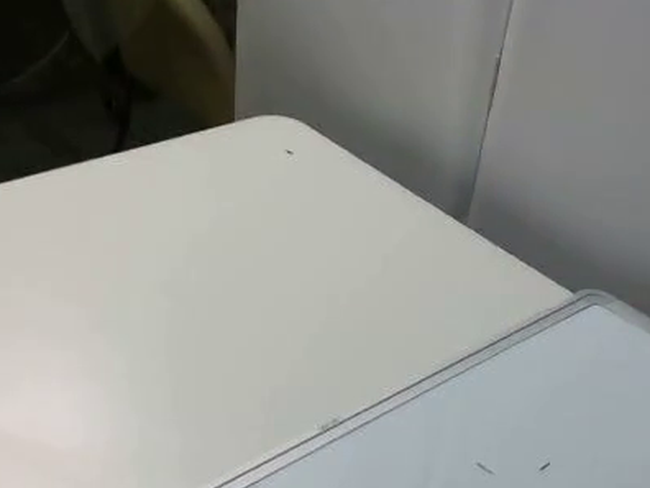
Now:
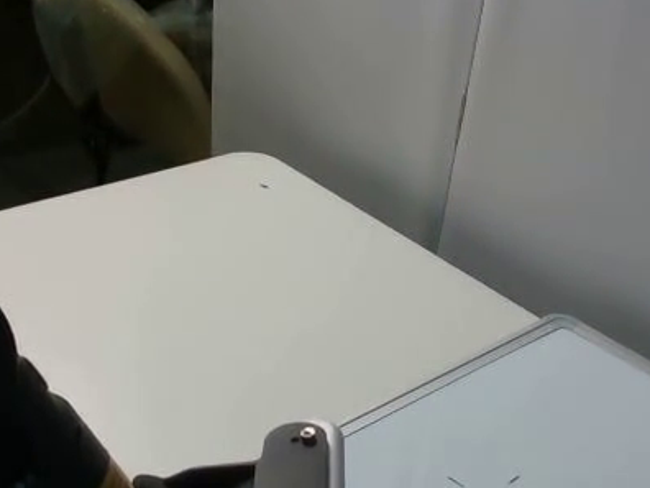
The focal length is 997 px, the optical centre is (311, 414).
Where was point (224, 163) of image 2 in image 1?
[248, 129]
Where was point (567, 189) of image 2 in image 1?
[602, 161]
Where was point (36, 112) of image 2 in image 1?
[57, 65]
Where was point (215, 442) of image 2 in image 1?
[239, 426]
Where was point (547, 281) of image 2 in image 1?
[580, 255]
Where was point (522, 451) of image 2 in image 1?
[553, 436]
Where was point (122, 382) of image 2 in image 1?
[145, 362]
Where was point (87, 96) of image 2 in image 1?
[109, 49]
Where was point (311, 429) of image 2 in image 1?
moved
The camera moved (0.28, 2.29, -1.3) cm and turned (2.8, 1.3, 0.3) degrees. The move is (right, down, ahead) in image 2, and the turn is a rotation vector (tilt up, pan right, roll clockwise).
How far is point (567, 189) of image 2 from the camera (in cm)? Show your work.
Match in image 1: (602, 161)
Lens distortion: small
Corrected for the turn = (602, 161) rotated by (-2.8, -1.3, -0.3) degrees = (573, 212)
Shift in y = 212 − 189 = 23 px
Pixels from centre = 212 − 414 = -202 px
Depth = (focal length × move down − pixels from centre × move ahead) / shift = (997 × 2.29 − (-202) × (-1.3)) / 23 = (2283.13 − 262.6) / 23 = 2020.53 / 23 = 87.8 cm
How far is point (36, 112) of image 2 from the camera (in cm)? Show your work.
Match in image 1: (57, 65)
Lens distortion: small
Corrected for the turn = (57, 65) rotated by (-2.8, -1.3, -0.3) degrees = (35, 118)
Shift in y = 118 − 112 = 6 px, too small to triangulate
Depth ≈ 275.1 cm
